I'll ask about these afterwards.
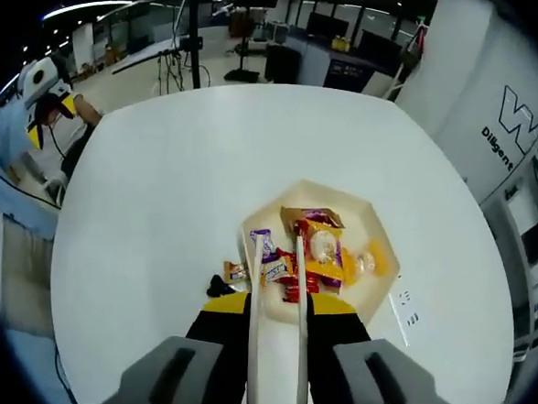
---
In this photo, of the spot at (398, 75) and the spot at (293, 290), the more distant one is the spot at (398, 75).
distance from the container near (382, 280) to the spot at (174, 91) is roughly 285.0 cm
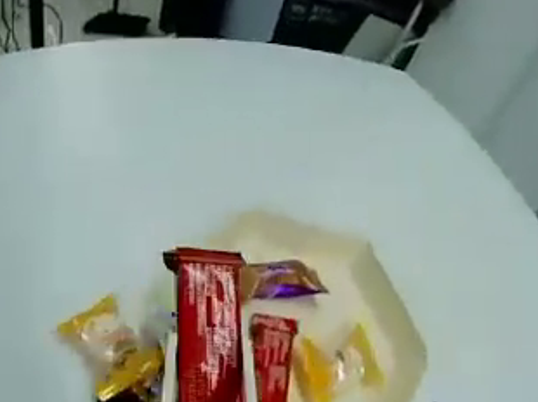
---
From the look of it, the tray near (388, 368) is 26.4 cm from the camera.
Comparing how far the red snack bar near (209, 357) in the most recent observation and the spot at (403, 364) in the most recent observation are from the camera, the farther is the spot at (403, 364) in the most recent observation.
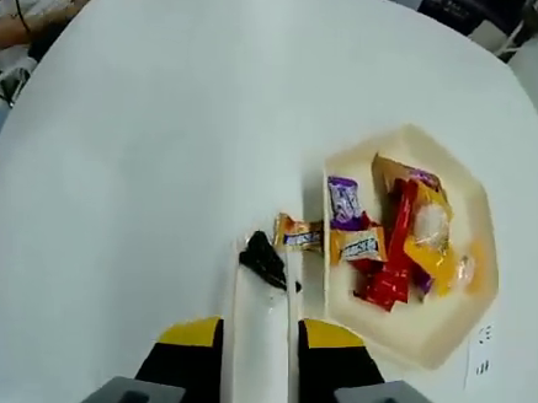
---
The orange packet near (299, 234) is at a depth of 19.6 cm.
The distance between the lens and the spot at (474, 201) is 21.4 cm.
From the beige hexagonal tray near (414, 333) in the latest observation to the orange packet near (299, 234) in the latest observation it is 13.4 cm.
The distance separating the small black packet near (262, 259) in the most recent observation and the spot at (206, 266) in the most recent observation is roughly 4.2 cm.
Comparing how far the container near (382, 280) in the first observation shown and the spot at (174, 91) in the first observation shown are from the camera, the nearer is the container near (382, 280) in the first observation shown.
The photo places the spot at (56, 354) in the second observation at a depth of 19.8 cm.
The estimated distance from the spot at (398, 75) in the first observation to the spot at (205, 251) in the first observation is 262.5 cm.
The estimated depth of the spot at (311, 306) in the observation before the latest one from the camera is 28.5 cm.
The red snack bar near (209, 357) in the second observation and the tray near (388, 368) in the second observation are 19.3 cm apart.
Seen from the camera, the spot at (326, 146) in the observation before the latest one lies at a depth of 48.0 cm.
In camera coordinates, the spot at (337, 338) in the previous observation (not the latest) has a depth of 27.1 cm.
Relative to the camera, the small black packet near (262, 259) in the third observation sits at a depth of 18.5 cm.
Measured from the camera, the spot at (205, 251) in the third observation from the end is 23.7 cm away.
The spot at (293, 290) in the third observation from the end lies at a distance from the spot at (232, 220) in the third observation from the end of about 12.7 cm.
